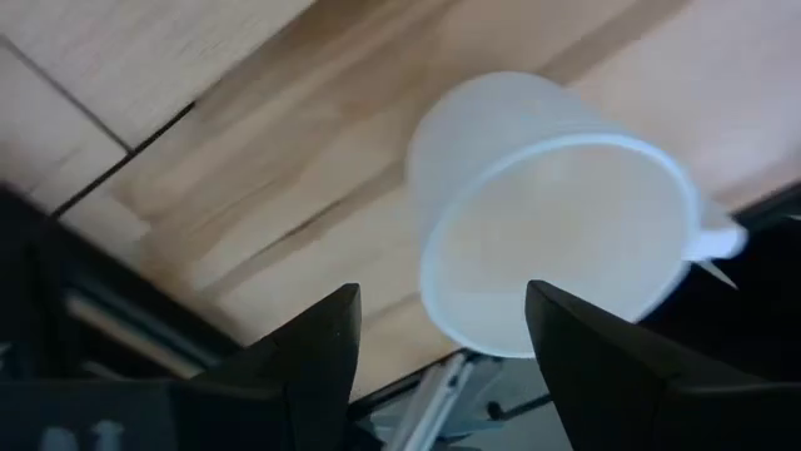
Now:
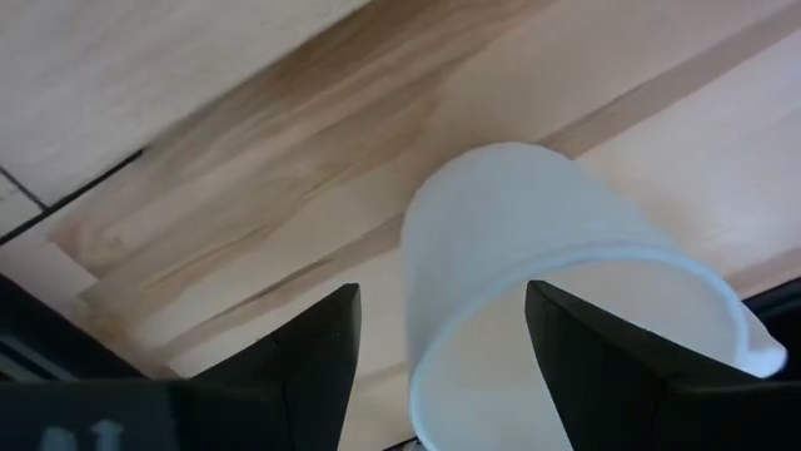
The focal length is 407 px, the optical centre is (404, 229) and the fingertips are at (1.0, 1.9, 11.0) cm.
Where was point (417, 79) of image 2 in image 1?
[419, 19]
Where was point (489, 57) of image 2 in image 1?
out of view
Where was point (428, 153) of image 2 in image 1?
[430, 91]
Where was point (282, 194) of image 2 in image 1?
[303, 139]
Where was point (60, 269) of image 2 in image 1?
[120, 220]
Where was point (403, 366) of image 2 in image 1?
[415, 294]
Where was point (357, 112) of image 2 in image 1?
[365, 55]
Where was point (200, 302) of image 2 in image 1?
[240, 243]
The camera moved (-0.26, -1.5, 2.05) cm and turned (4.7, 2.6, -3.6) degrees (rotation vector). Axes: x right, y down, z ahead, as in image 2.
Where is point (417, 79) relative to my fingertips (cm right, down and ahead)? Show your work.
Same point in image 1: (419, 19)
Lens distortion: small
Corrected for the turn = (419, 19) rotated by (-4.7, -2.6, 3.6) degrees = (412, 61)
Disparity in y = 61 − 79 = -18 px
Pixels from centre = 61 − 229 = -168 px
Depth = (focal length × move down − pixels from centre × move ahead) / disparity = (407 × (-1.5) − (-168) × 2.05) / (-18) = (-610.5 − (-344.4)) / (-18) = -266.1 / (-18) = 14.8 cm
Right of the camera = (x − centre x) × depth / focal length = (417 − 404) × 14.8 / 407 = 0.5 cm
Down from the camera = (y − centre y) × depth / focal length = (79 − 229) × 14.8 / 407 = -5.5 cm
From the fingertips = (right, down, depth) − fingertips = (0.5, -5.5, 14.8) − (1.0, 1.9, 11.0) = (-0.5, -7.4, 3.8) cm
Between the fingers? no
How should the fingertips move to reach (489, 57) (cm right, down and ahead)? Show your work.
Same point in image 1: out of view, so can't triangulate
Depth by eye ≈ 14.7 cm
Right of the camera = (x − centre x) × depth / focal length = (489 − 404) × 14.7 / 407 = 3.1 cm
Down from the camera = (y − centre y) × depth / focal length = (57 − 229) × 14.7 / 407 = -6.2 cm
From the fingertips = (right, down, depth) − fingertips = (3.1, -6.2, 14.7) − (1.0, 1.9, 11.0) = (2.1, -8.1, 3.7) cm
Between the fingers? no
